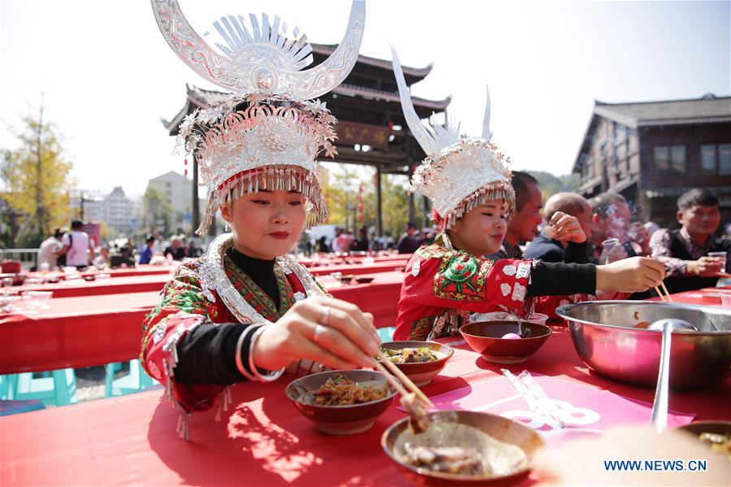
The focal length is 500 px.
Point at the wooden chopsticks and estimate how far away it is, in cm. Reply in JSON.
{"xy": [389, 367], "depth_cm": 65.8}
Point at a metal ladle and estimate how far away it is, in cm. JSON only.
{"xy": [664, 370], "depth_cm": 62.0}
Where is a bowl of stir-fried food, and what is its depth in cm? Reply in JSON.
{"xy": [341, 399], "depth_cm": 64.4}
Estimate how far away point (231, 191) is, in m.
0.952
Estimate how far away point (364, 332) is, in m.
0.559
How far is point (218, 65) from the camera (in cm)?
94.5
